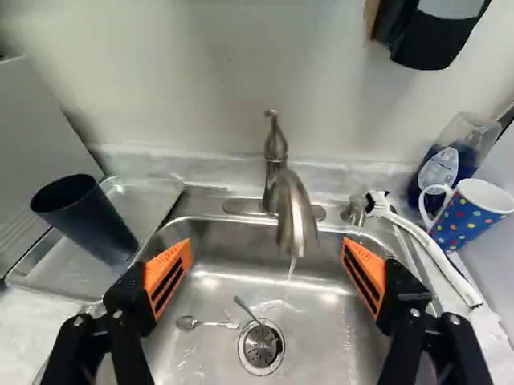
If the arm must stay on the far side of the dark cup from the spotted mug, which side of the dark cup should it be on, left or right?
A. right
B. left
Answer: B
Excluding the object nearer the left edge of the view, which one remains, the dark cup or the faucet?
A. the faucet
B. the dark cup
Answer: A
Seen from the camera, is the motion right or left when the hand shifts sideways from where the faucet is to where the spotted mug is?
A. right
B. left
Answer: A
